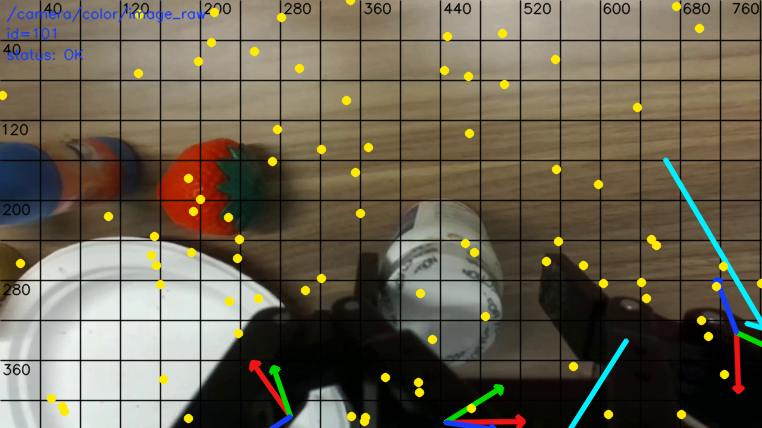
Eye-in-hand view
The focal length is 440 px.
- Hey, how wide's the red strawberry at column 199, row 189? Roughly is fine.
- The width of the red strawberry at column 199, row 189 is 5 centimeters.
